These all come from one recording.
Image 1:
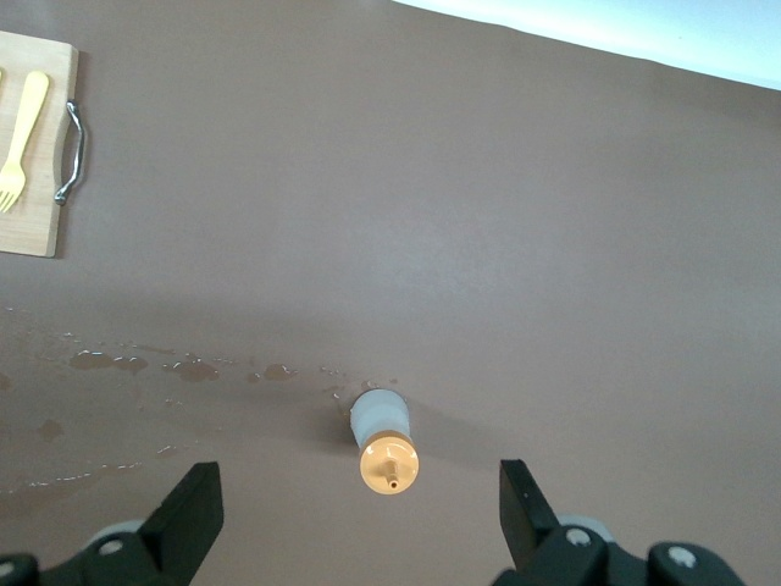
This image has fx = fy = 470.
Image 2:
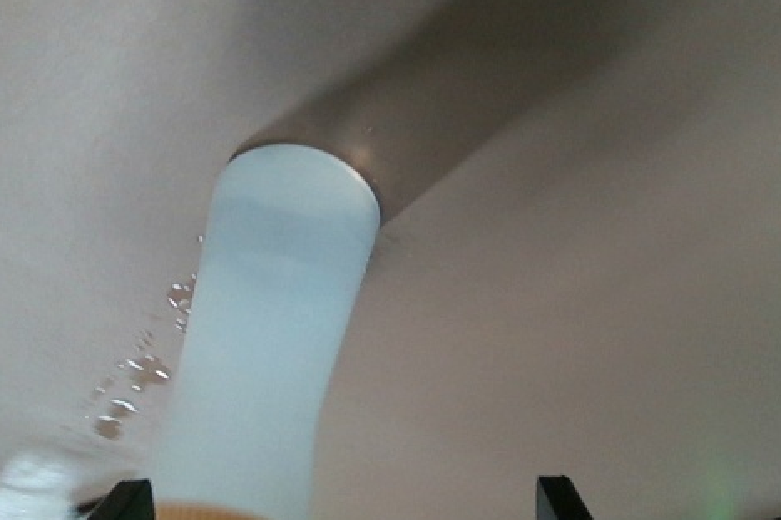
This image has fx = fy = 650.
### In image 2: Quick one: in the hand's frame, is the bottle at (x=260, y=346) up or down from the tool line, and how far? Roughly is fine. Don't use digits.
two centimetres up

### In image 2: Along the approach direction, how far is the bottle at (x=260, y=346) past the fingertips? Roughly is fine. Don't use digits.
five centimetres

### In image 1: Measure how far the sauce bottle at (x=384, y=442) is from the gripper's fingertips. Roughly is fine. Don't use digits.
twenty-seven centimetres

